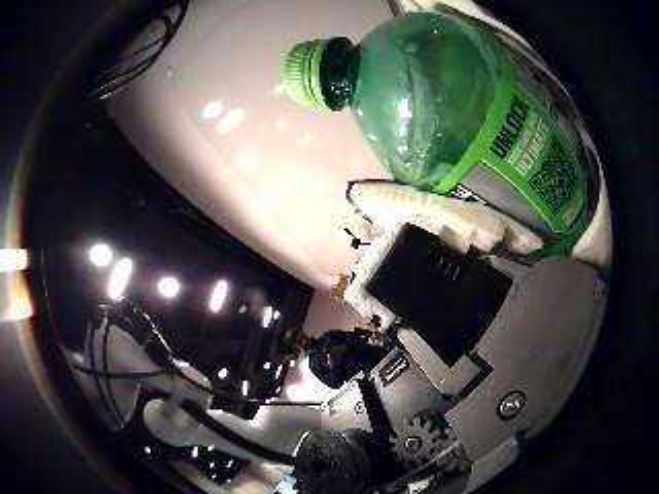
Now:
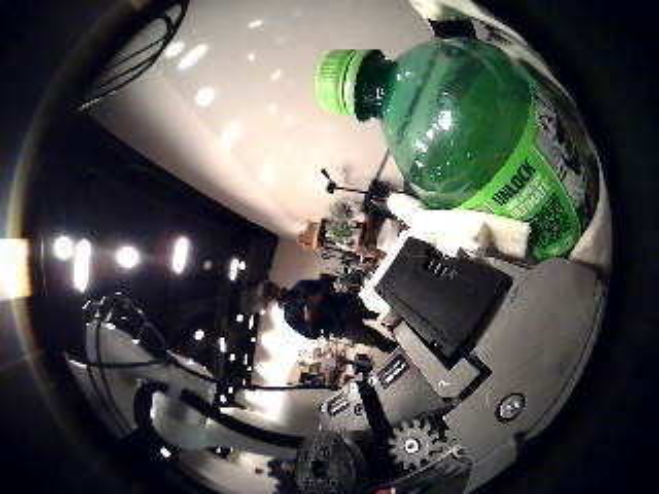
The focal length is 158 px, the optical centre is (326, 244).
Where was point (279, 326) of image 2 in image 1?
[307, 380]
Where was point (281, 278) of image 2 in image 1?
[312, 329]
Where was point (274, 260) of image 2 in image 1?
[308, 312]
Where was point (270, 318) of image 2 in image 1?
[300, 371]
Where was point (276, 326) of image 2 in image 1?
[305, 380]
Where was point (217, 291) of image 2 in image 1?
[248, 335]
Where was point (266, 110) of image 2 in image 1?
[295, 180]
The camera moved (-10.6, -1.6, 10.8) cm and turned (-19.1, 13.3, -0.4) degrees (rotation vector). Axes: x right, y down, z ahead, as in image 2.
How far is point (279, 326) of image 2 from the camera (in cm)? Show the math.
In image 1: (307, 380)
Lens distortion: too large to triangulate
Depth by eye ≈ 488.3 cm
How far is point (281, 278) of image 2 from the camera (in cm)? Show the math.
In image 1: (312, 329)
Lens distortion: too large to triangulate
Depth by eye ≈ 570.2 cm
